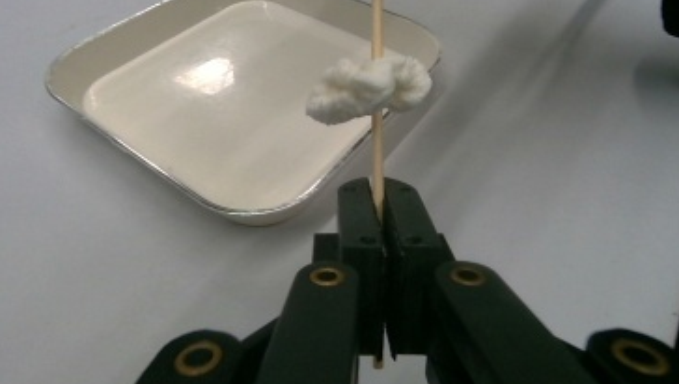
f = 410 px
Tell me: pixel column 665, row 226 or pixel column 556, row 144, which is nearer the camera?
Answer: pixel column 665, row 226
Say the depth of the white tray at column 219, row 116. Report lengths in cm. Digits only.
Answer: 19
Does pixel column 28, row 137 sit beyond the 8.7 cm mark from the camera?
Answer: Yes
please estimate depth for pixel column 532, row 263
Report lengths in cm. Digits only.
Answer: 15
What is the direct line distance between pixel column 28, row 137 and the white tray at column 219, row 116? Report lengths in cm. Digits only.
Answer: 9
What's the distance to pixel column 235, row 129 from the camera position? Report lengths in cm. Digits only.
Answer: 19
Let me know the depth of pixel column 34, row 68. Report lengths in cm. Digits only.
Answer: 21
